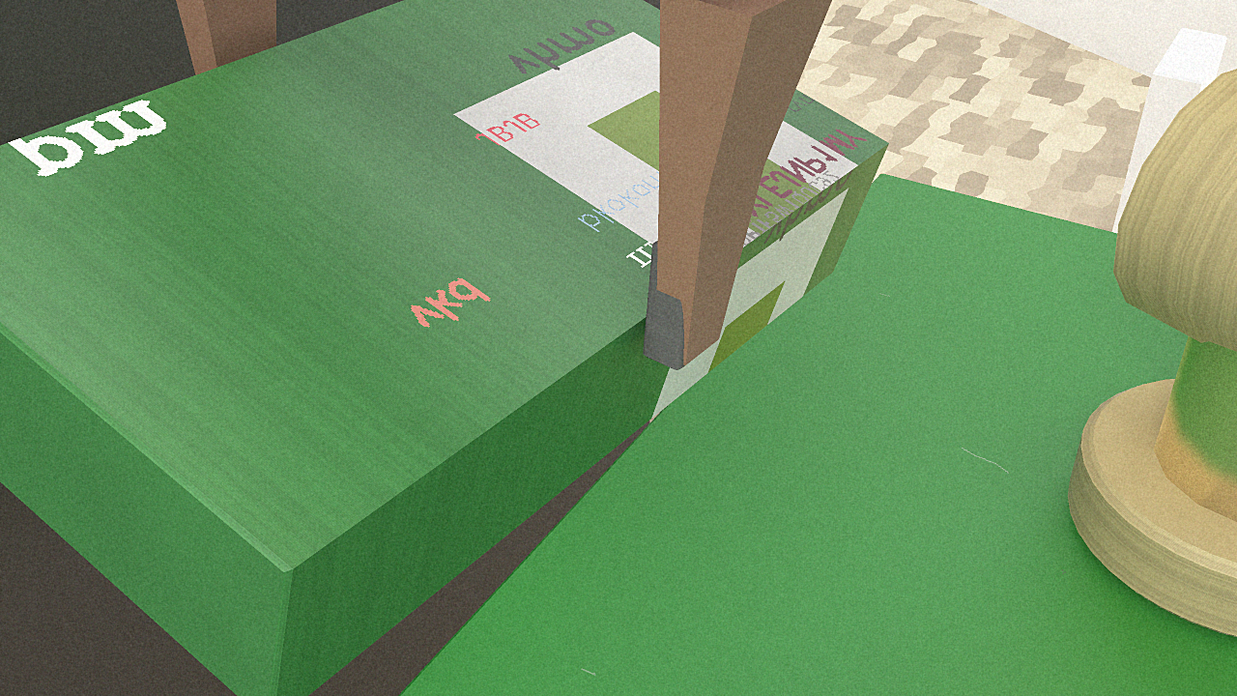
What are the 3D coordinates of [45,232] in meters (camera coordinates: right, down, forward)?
(-0.088, -0.018, 0.213)

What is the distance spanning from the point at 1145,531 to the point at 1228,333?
0.280 ft

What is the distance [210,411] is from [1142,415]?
489 millimetres

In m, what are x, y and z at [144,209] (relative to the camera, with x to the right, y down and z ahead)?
(-0.076, -0.022, 0.223)

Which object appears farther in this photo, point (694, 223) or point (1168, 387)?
point (1168, 387)

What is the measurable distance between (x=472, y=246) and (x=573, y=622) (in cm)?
31.8

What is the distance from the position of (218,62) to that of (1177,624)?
431 mm

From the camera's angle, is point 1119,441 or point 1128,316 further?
point 1128,316

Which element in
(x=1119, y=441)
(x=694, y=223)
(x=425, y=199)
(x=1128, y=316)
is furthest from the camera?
(x=1128, y=316)

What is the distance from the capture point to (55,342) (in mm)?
197

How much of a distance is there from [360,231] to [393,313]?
2.1 cm

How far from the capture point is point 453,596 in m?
0.866

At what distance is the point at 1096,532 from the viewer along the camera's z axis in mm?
560

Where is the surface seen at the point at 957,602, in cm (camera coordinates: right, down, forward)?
(13.3, 10.0, 54.4)

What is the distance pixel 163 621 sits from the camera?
0.206m

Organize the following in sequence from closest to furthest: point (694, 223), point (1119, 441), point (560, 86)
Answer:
point (694, 223) → point (560, 86) → point (1119, 441)

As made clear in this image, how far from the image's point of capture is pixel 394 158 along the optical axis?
0.818ft

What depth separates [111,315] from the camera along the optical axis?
0.203 m

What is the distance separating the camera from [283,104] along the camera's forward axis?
253mm

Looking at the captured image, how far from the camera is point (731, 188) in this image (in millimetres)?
216

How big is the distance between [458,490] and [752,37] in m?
0.079

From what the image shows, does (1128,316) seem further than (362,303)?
Yes

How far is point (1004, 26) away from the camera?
3.724 meters
